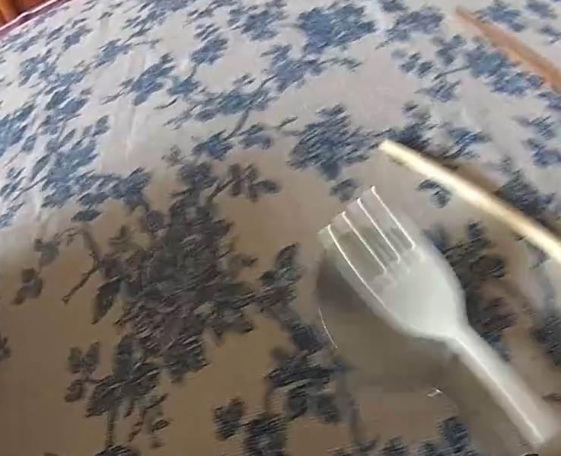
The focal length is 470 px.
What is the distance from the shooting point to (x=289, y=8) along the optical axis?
0.307m

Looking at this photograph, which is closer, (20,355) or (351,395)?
(351,395)

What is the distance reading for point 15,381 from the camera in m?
0.155

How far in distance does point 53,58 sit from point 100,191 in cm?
22.3

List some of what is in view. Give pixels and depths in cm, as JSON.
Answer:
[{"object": "tablecloth", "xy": [247, 43], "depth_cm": 28.1}]

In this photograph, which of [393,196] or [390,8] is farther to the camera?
[390,8]

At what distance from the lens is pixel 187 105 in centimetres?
24.4

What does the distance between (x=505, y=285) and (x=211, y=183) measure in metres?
0.123

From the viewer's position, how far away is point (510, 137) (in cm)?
18.9

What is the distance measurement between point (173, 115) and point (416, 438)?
196mm

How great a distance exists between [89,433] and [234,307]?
0.066m

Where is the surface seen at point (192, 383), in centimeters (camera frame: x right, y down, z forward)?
(-2.9, 4.8, 14.1)

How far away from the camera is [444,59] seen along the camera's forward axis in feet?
0.774

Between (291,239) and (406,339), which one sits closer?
(406,339)

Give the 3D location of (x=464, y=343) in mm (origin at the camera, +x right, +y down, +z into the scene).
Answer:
(55, 33, 130)

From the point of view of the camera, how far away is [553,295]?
137 millimetres

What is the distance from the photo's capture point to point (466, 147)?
0.617 ft

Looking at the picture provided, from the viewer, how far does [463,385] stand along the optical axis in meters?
0.124
